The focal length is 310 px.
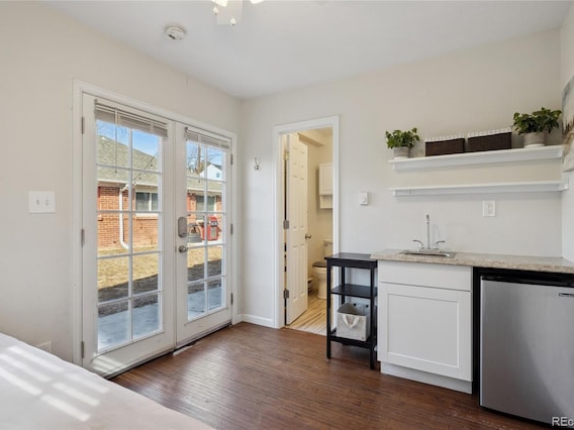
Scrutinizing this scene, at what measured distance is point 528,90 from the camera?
2.32m

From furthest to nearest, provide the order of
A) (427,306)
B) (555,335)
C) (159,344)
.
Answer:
(159,344), (427,306), (555,335)

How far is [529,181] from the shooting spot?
89.7 inches

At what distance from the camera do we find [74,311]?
7.13 feet

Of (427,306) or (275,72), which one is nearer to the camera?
(427,306)

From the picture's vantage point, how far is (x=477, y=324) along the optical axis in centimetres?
219

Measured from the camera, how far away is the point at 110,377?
2.36m

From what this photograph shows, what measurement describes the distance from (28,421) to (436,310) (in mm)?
2234

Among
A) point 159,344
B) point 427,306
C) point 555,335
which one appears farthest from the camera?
point 159,344

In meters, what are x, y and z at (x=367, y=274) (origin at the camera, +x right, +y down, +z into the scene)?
(0.77, 0.57, 2.92)

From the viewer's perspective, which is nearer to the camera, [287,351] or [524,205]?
[524,205]

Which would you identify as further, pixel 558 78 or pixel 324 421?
pixel 558 78

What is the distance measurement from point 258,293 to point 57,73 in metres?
2.68

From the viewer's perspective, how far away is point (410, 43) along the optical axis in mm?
2454

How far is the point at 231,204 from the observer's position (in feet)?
11.6

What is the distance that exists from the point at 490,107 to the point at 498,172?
1.76ft

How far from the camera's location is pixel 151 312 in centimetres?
270

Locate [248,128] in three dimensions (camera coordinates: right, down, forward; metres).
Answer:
(-0.46, -1.03, 3.66)

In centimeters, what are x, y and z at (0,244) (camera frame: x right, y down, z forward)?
(-168, 18, 184)

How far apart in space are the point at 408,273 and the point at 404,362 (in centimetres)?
68

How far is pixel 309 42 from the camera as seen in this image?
245 centimetres

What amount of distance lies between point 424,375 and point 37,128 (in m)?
3.19

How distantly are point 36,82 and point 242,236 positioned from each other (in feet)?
7.48
